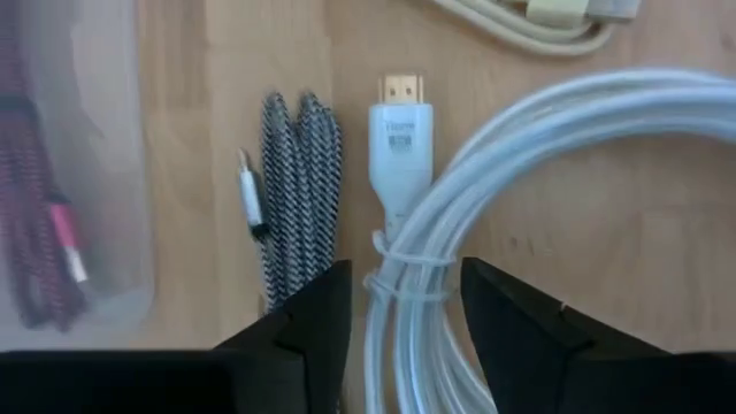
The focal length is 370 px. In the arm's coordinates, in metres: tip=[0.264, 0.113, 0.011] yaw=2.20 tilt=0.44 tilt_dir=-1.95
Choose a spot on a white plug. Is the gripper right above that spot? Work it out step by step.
White plug: at (403, 154)
Where the gripper would land: (405, 272)
Offset right in the picture ≈ -0.001 m
Offset up in the picture ≈ 0.036 m
Picture right, in the arm's axes = (cos(yaw), sin(yaw)) = (cos(2.20), sin(2.20)) = (-0.589, 0.808)
Picture up, in the arm's axes = (-sin(yaw), cos(yaw)) = (-0.808, -0.589)
Move = offset right × picture right + offset up × picture up = -0.001 × (-0.589, 0.808) + 0.036 × (-0.808, -0.589) = (-0.028, -0.022) m
Target = tip + move = (0.264, 0.113) + (-0.028, -0.022) = (0.236, 0.091) m
Distance to move = √((-0.028)² + (-0.022)²) = 0.036 m
Lined up (within 0.02 m)? 0.036 ≥ 0.02, so no
